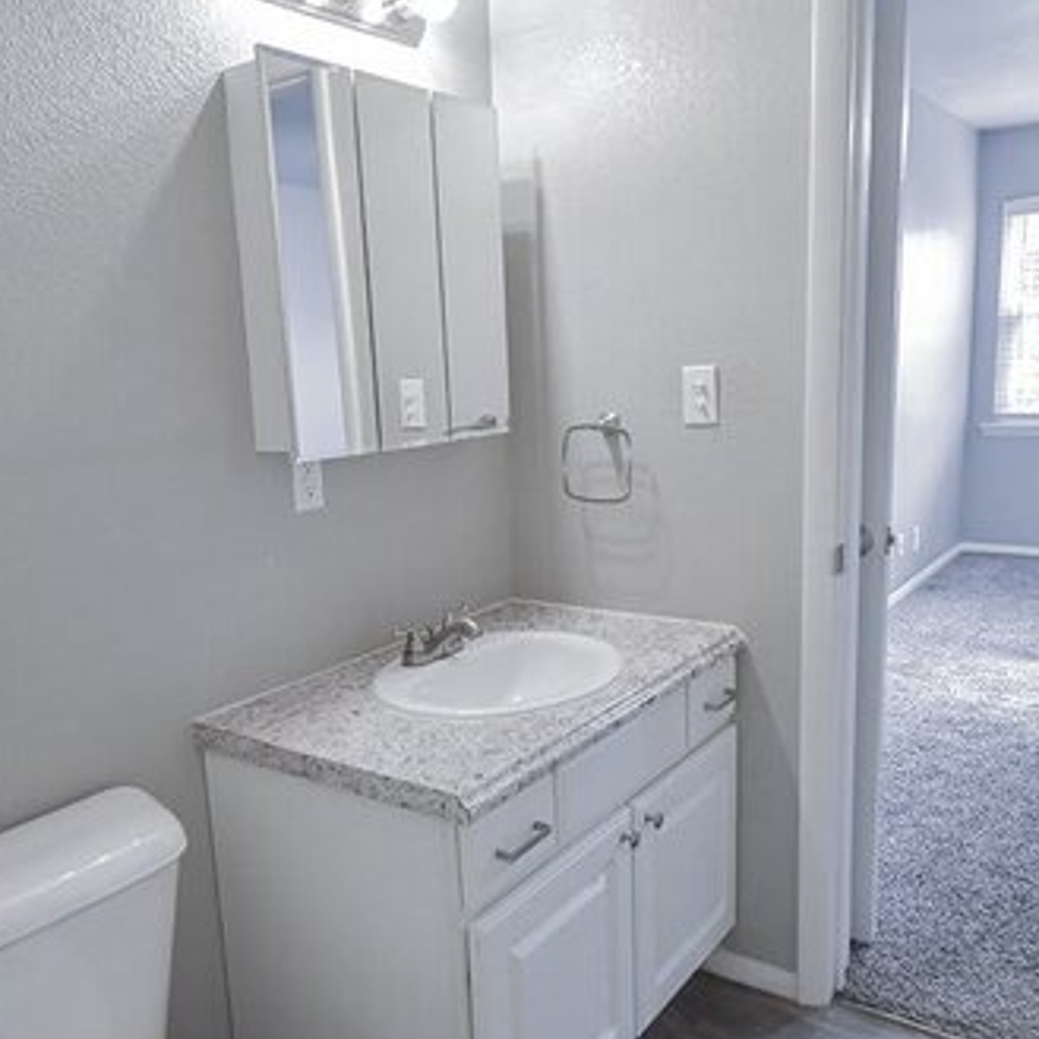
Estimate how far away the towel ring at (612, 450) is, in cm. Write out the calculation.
Opposite edges: (606, 413), (606, 506)
Actual span: about 20.1 cm
Span in pixels = 506 - 413 = 93 px
Focal length: about 1020 px
Distance = focal length * actual span / span in pixels = 1020 * 20.1 / 93 = 220.5 cm
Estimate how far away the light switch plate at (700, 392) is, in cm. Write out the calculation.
Opposite edges: (700, 364), (702, 428)
Actual span: about 12.9 cm
Span in pixels = sqrt((702 - 700)^2 + (428 - 364)^2) = 64 px
Distance = focal length * actual span / span in pixels = 1020 * 12.9 / 64 = 205.6 cm
